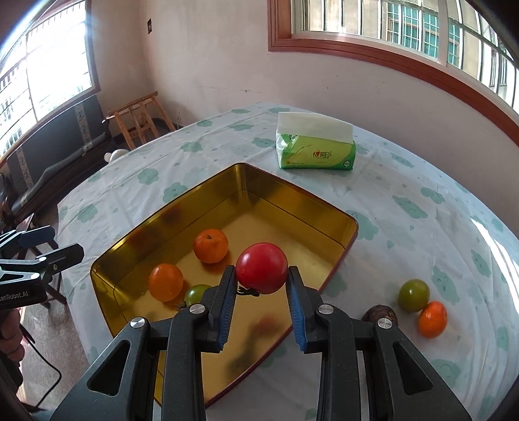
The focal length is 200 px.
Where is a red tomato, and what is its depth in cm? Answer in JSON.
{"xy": [262, 267], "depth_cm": 10.4}
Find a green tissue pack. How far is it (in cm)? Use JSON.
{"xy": [316, 147], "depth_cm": 29.9}
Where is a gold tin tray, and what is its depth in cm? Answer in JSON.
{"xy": [285, 207], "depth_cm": 25.4}
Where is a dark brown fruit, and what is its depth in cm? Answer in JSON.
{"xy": [379, 314], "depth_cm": 14.2}
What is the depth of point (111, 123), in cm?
185.0
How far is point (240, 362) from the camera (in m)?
0.141
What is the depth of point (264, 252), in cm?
11.0
